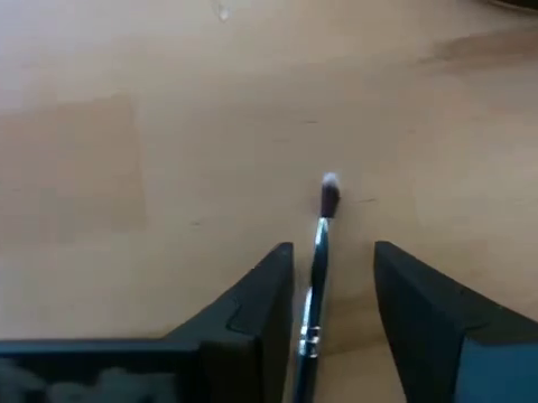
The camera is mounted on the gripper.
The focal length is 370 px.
Question: lateral offset of the thin brush from the gripper fingers?
Answer: Left by 0.009 metres.

Question: wrist cam says up or down from the tool axis for the thin brush?
Answer: Down.

